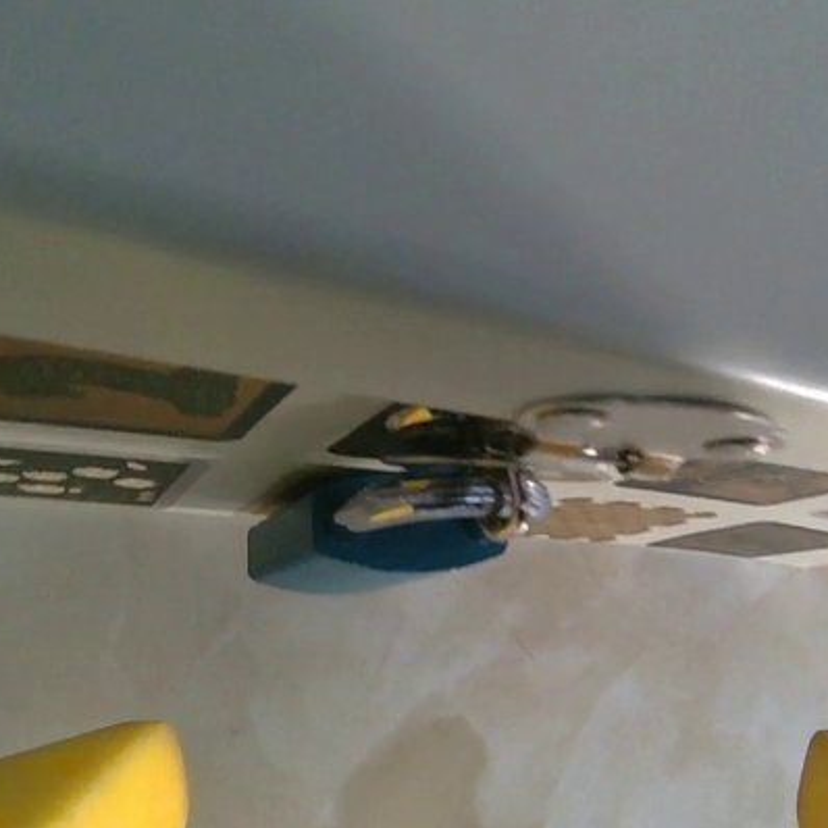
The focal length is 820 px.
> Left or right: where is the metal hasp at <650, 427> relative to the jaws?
right
